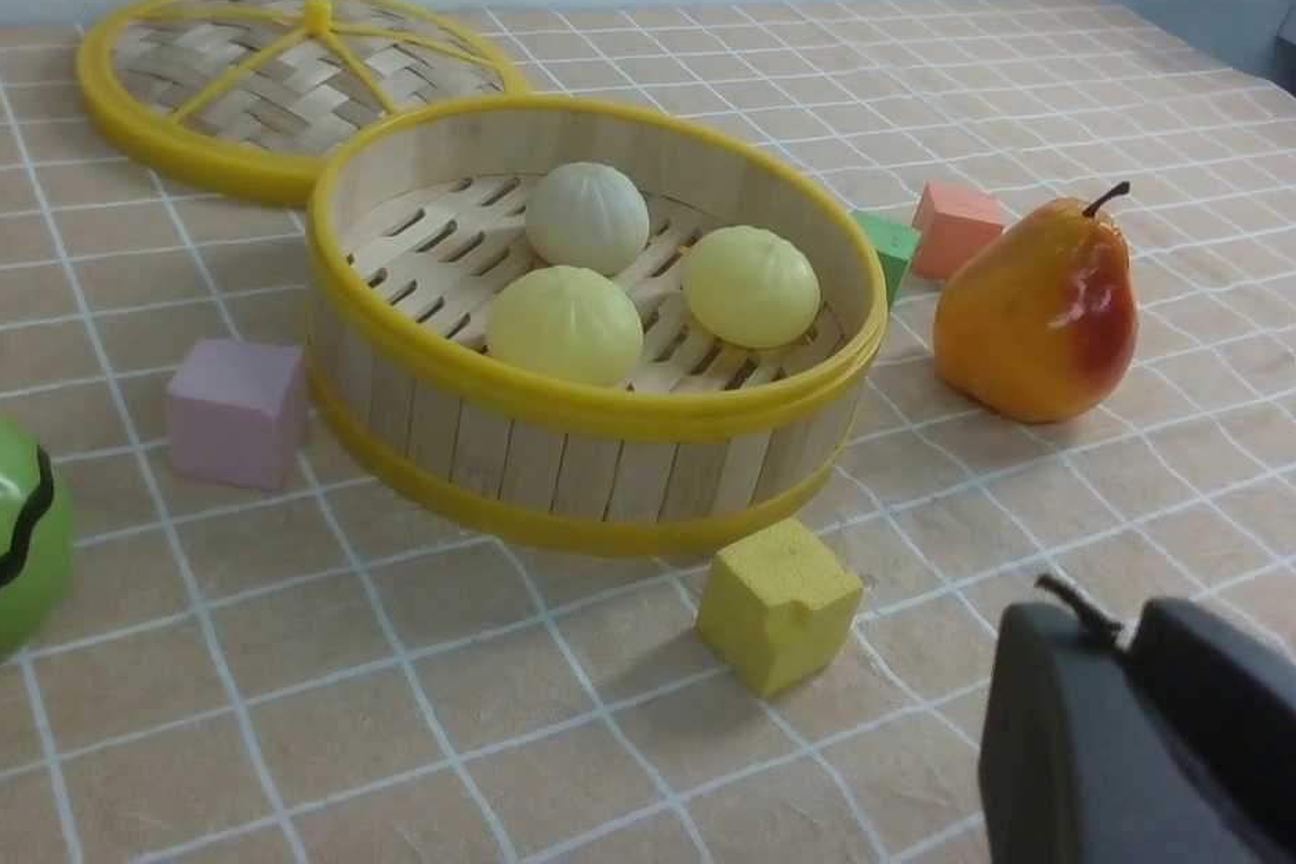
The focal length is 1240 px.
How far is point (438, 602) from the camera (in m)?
0.393
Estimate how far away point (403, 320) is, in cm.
39.8
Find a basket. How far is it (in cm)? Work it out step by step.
Location: (660, 465)
Opposite edges: (313, 279), (863, 375)
Apparent span = √((863 - 313)² + (375 - 279)²) = 558 px
True span ≈ 19.0 cm
Distance = focal length · true span / apparent span = 1240 · 19.0 / 558 = 42.2 cm
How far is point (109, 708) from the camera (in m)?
0.339
